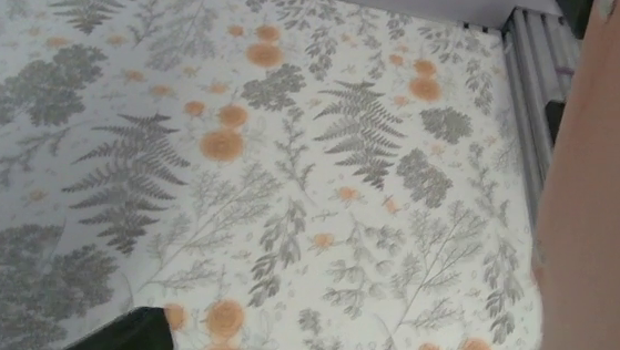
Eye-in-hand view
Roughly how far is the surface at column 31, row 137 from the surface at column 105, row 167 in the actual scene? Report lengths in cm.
Just about 7.6 centimeters.

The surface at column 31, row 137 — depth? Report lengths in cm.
Somewhere near 46.7 centimeters.

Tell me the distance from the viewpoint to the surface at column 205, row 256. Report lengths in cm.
Roughly 41.2 centimeters.

